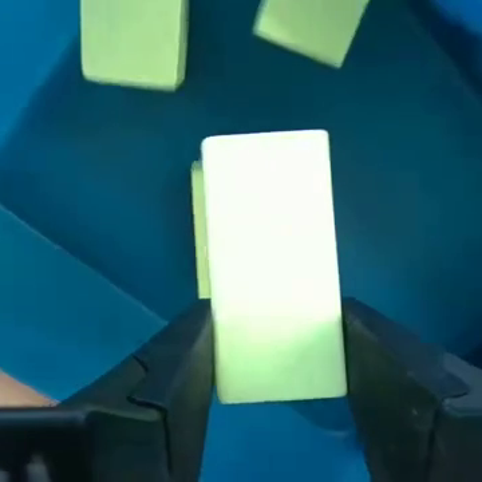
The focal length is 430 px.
Input: I need to point straight at the yellow-green block at (134,28). How much left/right, how much up/down?
Output: 4.1cm left, then 7.0cm up
Input: How far should the end effector advance along its axis to be level with the yellow-green block at (134,28)?
Output: 4.7cm
